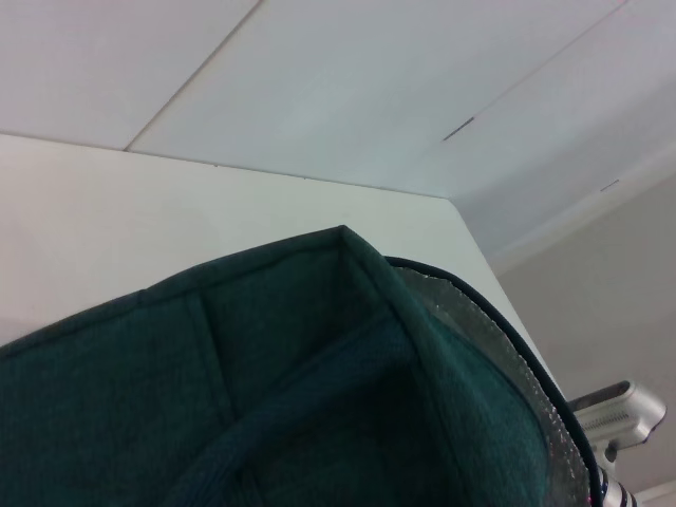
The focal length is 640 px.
Find the distance between the spot at pixel (559, 254) and the camera.

1.65 m

Estimate how far from the lens the spot at pixel (492, 208) is.

1.12 m

Between the spot at pixel (79, 57) and the spot at pixel (187, 106), which is at greater depth?

The spot at pixel (187, 106)

Find the real distance, not the image one, between the spot at pixel (79, 57) and the spot at pixel (563, 266).

1.46 m

please estimate depth for the spot at pixel (563, 266)

1.65 m

Tell me if the spot at pixel (642, 229) is beyond 1 m from the camera. (Y/N)

Y

